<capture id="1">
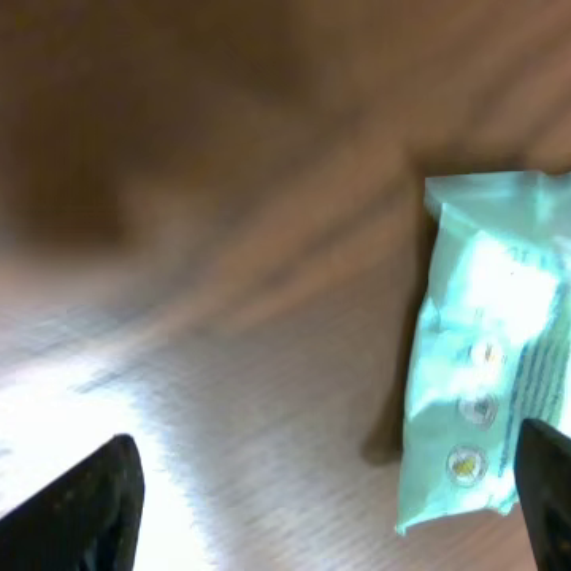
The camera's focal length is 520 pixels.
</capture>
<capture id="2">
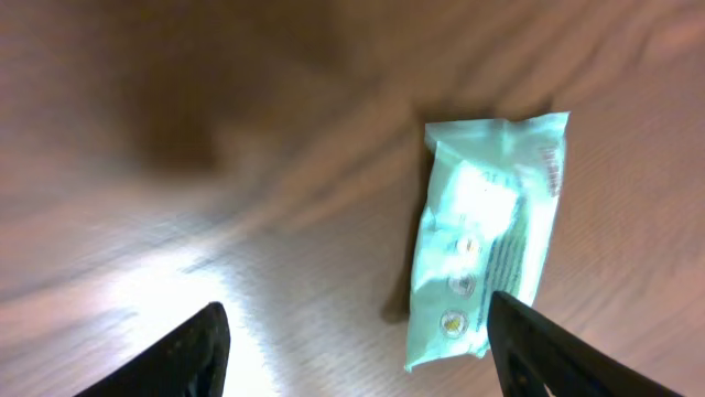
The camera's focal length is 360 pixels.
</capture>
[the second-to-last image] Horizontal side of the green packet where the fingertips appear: left
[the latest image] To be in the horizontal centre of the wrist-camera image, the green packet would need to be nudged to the left.
